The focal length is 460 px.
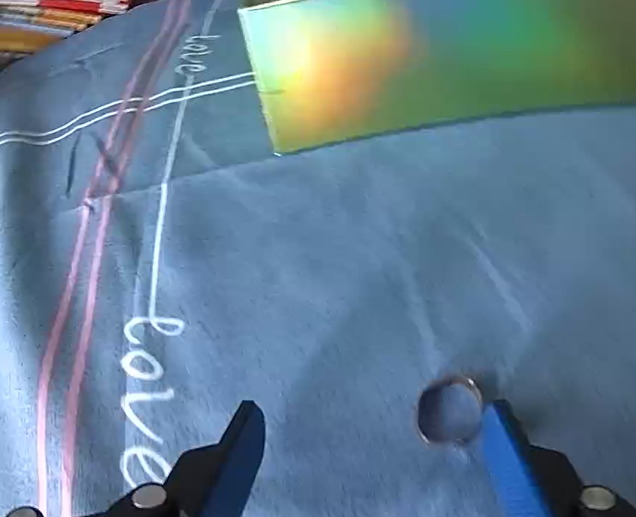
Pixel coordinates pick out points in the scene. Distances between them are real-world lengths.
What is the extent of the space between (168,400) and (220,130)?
0.476 ft

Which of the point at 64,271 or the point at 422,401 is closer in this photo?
the point at 422,401

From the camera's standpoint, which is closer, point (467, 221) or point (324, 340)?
point (324, 340)

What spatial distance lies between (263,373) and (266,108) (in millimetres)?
107

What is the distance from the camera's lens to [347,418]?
0.127 m

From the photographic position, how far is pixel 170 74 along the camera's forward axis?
28.9 cm

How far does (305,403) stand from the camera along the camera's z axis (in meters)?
0.133

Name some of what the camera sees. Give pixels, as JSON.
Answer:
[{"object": "plain metal ring", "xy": [449, 413]}]

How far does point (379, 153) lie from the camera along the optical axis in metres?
0.197

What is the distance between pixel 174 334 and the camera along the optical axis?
0.156 meters

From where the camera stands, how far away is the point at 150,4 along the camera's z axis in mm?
396

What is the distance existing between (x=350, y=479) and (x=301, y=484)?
14mm

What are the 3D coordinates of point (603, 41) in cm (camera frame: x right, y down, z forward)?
(13.0, -10.6, 16.8)

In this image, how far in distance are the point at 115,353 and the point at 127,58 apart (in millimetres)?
277

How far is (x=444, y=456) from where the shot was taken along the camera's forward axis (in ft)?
0.375

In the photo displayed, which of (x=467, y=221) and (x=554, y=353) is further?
(x=467, y=221)

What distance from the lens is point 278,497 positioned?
0.115 metres

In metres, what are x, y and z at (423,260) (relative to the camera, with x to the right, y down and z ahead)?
(0.037, 0.001, 0.158)
